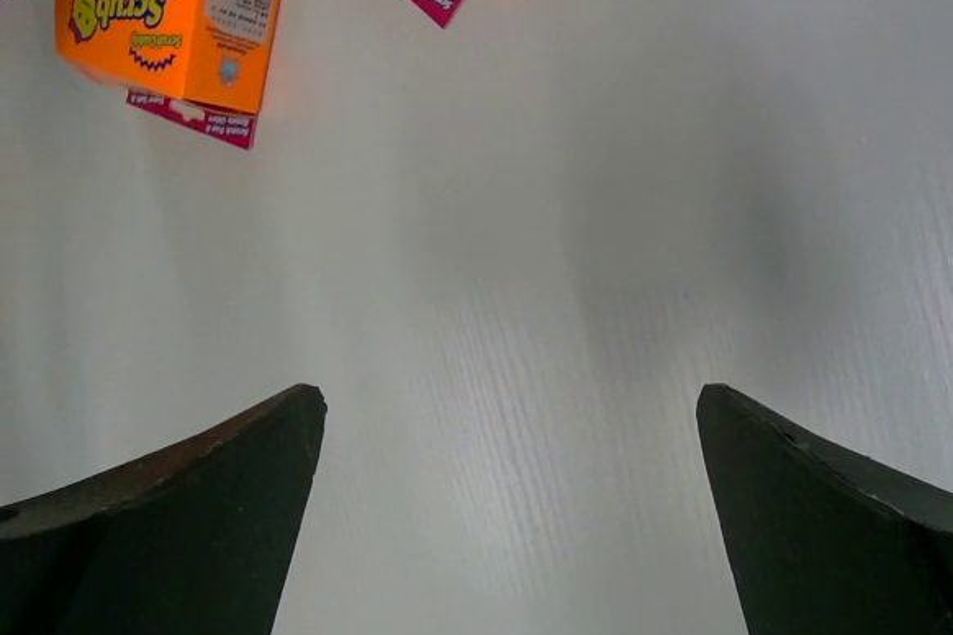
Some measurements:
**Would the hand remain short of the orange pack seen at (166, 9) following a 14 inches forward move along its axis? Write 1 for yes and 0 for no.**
0

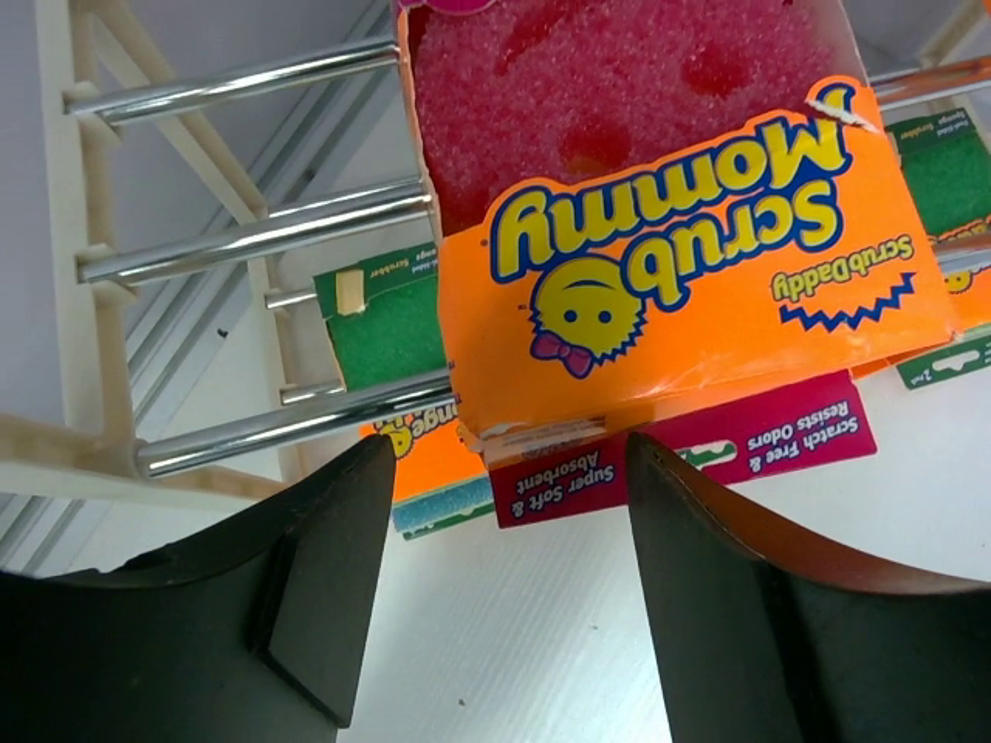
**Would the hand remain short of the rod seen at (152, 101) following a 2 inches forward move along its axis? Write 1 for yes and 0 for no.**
1

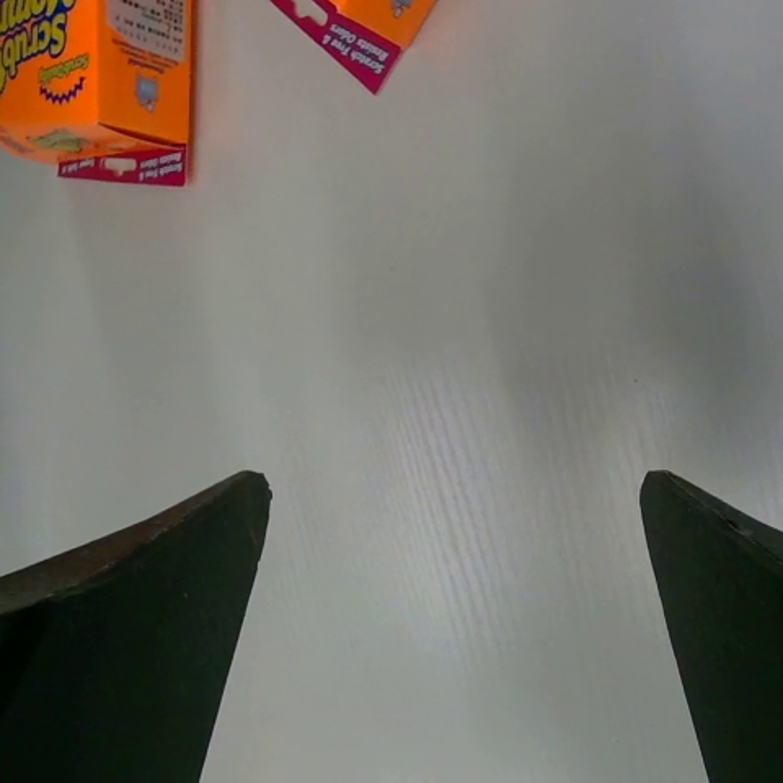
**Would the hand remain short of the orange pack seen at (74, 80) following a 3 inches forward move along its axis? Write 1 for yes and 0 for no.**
1

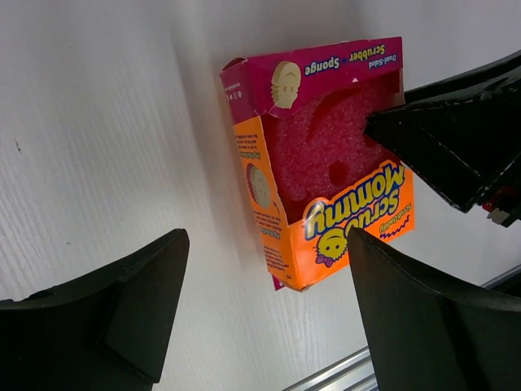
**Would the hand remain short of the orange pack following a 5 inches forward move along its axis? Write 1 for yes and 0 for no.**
0

